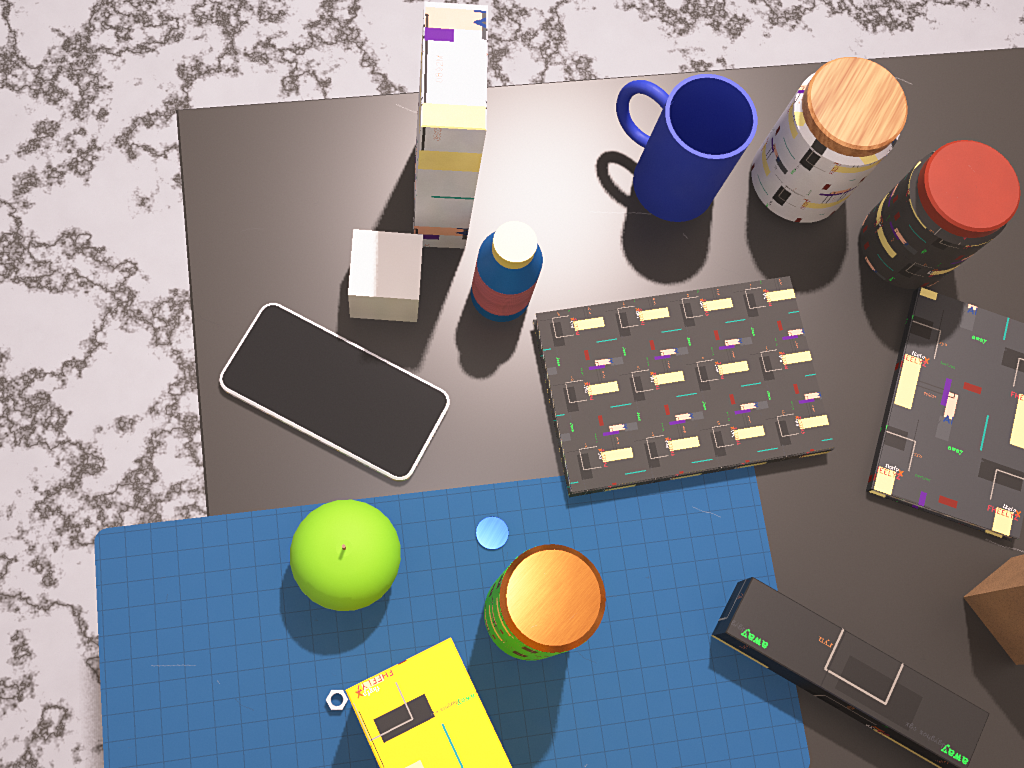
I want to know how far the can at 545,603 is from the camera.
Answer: 71.0 cm
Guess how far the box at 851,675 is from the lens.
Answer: 80.3 cm
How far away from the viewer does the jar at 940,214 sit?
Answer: 82.1 cm
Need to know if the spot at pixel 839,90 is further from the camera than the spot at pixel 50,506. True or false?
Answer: False
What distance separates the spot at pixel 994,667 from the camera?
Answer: 85.4 cm
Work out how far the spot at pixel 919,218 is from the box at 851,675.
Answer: 32.8 cm
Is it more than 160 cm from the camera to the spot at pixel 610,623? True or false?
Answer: False
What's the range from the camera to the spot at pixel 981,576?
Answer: 87.2 cm
